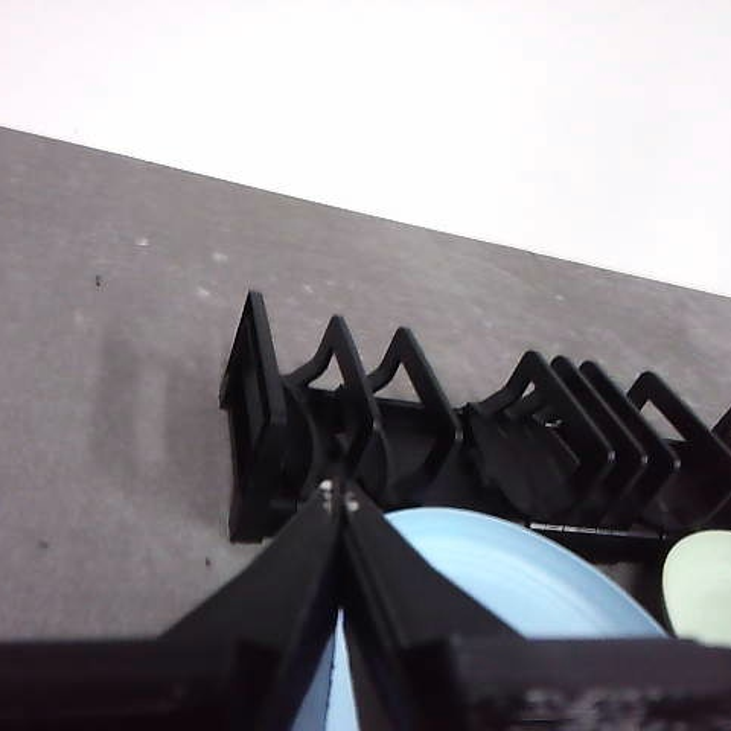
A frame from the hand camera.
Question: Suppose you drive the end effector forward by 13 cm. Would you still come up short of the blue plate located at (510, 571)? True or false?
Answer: True.

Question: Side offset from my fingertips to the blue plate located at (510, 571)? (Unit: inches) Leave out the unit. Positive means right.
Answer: 3.7

